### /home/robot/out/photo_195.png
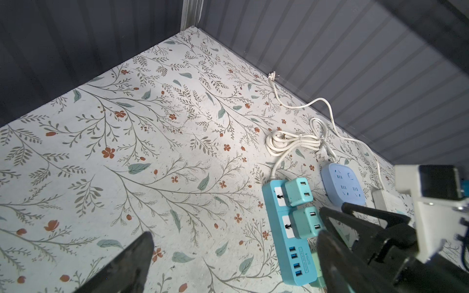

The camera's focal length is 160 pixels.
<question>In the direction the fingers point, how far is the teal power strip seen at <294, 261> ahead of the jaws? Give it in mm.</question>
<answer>97</answer>
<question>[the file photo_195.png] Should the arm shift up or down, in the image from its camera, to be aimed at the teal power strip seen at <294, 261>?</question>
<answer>down</answer>
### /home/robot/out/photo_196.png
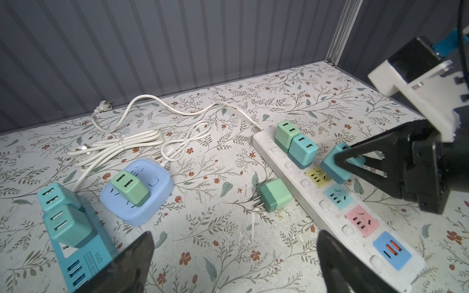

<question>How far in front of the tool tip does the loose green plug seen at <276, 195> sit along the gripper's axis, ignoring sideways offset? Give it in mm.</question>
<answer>152</answer>
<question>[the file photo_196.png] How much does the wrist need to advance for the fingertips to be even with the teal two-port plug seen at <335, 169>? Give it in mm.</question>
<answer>145</answer>
